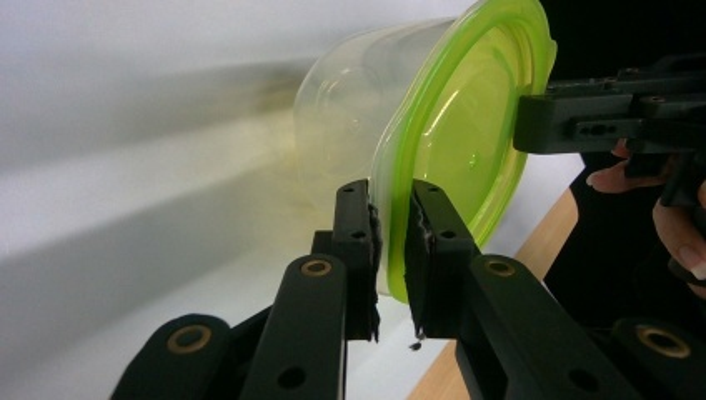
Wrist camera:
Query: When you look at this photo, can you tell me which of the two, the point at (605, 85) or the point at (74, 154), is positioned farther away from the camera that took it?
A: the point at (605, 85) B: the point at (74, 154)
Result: A
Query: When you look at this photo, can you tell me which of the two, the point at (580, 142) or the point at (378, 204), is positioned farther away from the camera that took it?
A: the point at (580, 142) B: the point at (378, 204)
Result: A
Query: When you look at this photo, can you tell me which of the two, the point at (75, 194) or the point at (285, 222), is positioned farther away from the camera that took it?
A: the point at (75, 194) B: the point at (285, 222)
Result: B
